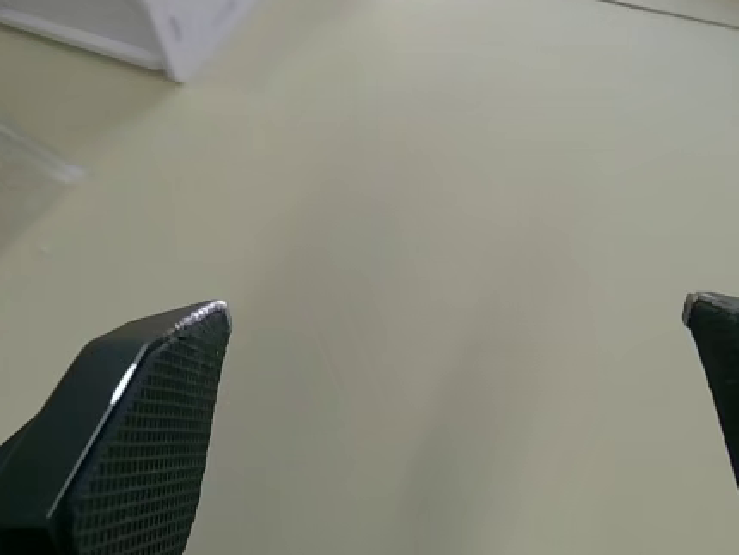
Prompt: In this picture, how far from the camera is the surface at (x=208, y=67)? Give it in cm.
Response: That's 32.0 centimetres.

Prompt: What distance is the surface at (x=157, y=473) from the camera at? Give it in cm.
Response: Around 7.4 centimetres.

Prompt: Tell me the distance between the camera and the surface at (x=296, y=14). Give it in cm.
Response: About 33.7 centimetres.

Prompt: At what distance from the camera does the surface at (x=124, y=452) appear? Give it in cm.
Response: The camera is 6.6 centimetres from the surface at (x=124, y=452).

Prompt: At what distance from the camera does the surface at (x=444, y=430) appear? Give it in cm.
Response: Looks like 21.4 centimetres.

